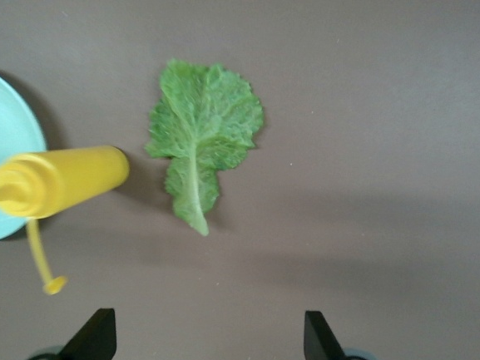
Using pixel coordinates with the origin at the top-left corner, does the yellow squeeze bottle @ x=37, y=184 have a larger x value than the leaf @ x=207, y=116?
No
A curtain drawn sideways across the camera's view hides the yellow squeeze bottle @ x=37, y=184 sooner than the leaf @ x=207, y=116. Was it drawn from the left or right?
Left
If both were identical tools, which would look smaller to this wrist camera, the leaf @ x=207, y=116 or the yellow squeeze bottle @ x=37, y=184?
The leaf
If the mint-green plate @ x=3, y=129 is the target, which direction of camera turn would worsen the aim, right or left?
Right
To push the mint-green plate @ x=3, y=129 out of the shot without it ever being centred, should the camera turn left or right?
Right
